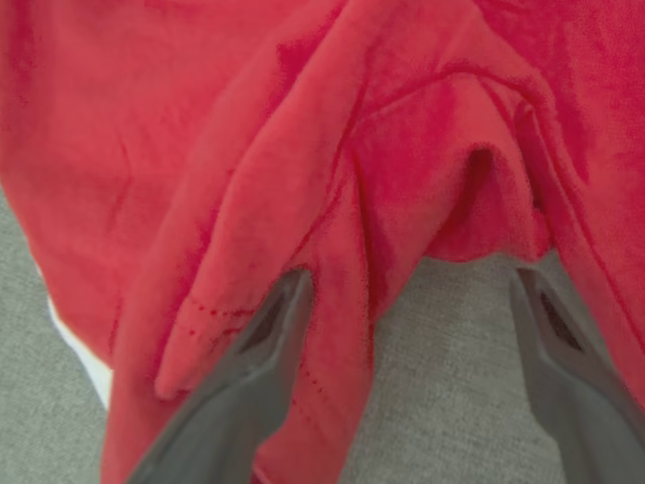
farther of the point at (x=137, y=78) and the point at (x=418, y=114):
point at (x=137, y=78)
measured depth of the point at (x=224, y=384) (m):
0.079
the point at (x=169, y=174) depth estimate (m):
0.130
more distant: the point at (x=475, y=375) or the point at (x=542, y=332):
point at (x=475, y=375)
